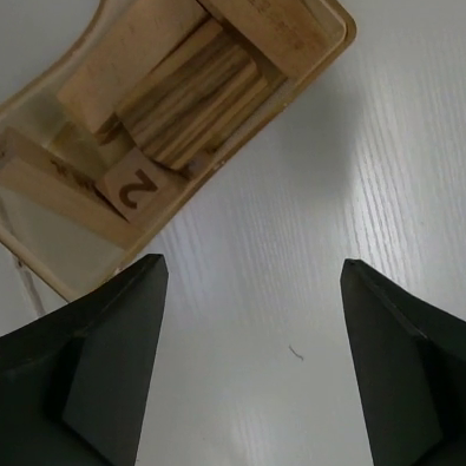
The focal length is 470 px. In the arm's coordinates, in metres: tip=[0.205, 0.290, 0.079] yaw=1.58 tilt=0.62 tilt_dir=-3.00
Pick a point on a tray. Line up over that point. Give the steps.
Tray: pixel (61, 257)
Spot straight below the gripper: (268, 200)
Error right in the image ≈ -0.087 m
Error up in the image ≈ -0.014 m
Image right, in the arm's axes = (cos(yaw), sin(yaw)) = (cos(1.58), sin(1.58)) = (-0.009, 1.000)
Image up, in the arm's axes = (-sin(yaw), cos(yaw)) = (-1.000, -0.009)
Move = error right · image right + error up · image up = -0.087 · (-0.009, 1.000) + (-0.014) · (-1.000, -0.009) = (0.015, -0.087) m
Goal = tip + move = (0.205, 0.290) + (0.015, -0.087) = (0.220, 0.203) m
Length of the move = √(0.015² + (-0.087)²) = 0.088 m
Lined up to begin with (within 0.02 m)? 0.088 ≥ 0.02, so no
